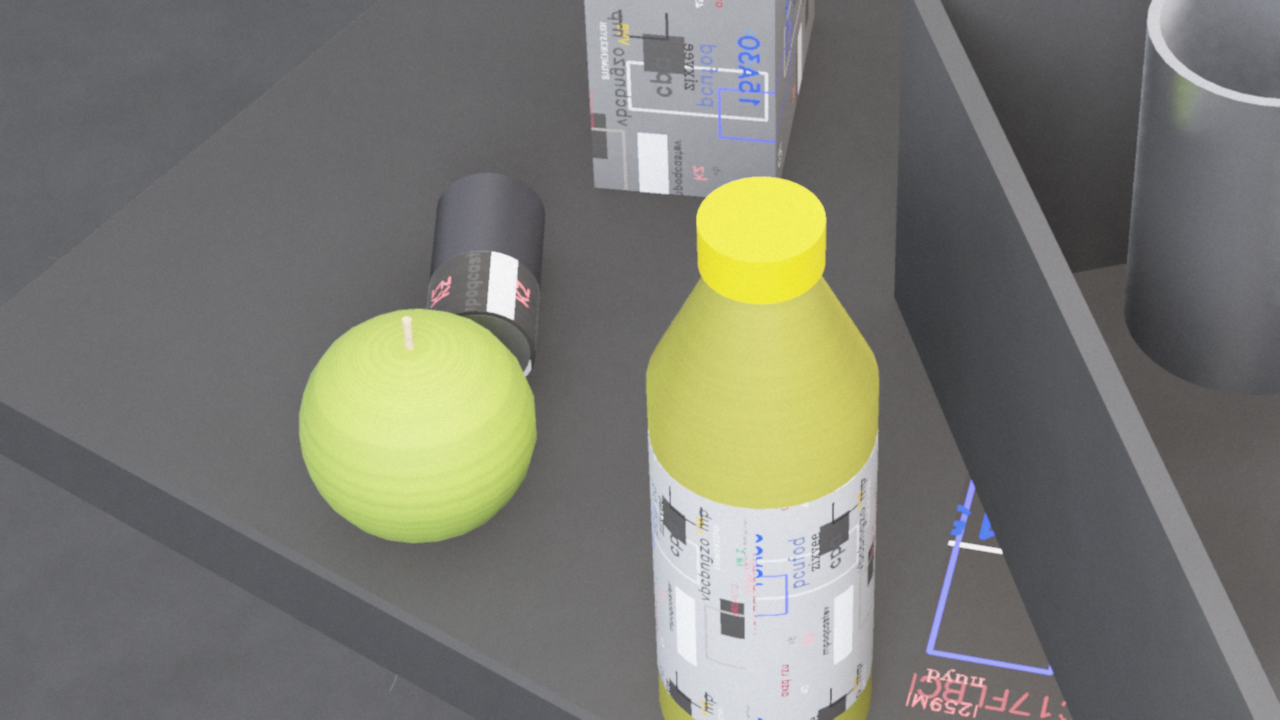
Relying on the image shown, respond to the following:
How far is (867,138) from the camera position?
1065mm

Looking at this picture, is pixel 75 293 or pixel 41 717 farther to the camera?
pixel 41 717

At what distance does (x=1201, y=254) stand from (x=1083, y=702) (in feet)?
0.395

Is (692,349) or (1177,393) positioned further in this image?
(1177,393)

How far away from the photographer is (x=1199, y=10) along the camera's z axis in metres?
0.875

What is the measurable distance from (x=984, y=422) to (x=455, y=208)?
17.8cm

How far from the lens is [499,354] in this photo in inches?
36.37

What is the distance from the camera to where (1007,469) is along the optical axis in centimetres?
91.1

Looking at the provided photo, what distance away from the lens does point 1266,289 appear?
0.864 m

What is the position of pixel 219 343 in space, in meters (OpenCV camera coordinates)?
(-0.126, -0.005, 1.006)

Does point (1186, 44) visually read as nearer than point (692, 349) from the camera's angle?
No

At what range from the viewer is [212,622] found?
6.592 ft

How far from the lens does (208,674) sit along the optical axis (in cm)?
198.0

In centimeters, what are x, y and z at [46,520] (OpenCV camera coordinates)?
(-36.6, 9.9, 207.4)

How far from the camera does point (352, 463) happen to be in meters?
0.908

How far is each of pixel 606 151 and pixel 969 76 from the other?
174 mm

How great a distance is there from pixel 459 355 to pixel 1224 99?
220 millimetres
